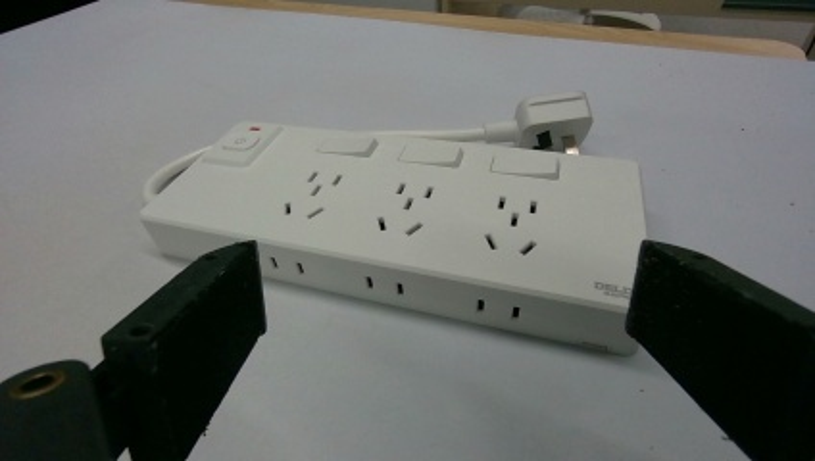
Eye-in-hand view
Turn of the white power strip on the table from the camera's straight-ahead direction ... 68 degrees
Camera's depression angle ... 44 degrees
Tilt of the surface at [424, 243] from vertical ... 87 degrees
